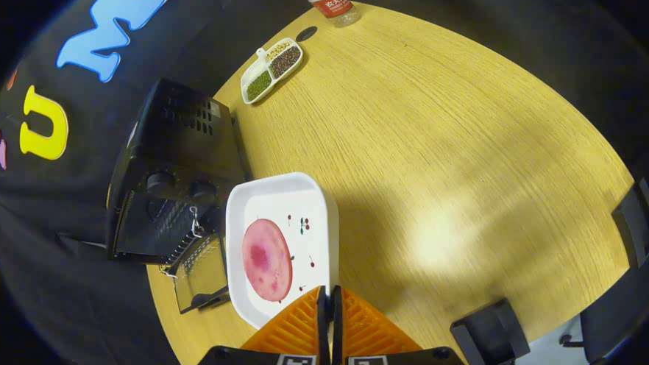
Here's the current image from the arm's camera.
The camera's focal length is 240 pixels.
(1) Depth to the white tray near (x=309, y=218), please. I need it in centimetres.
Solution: That's 17.6 cm.
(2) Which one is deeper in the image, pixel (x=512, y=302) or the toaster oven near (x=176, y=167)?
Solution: My answer is the toaster oven near (x=176, y=167).
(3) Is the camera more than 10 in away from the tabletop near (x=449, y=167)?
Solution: No
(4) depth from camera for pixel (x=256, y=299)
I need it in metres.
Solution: 0.198 m or so.
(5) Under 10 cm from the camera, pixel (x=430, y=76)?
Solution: No
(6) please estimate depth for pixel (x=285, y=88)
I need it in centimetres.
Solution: It's roughly 39.7 cm from the lens.
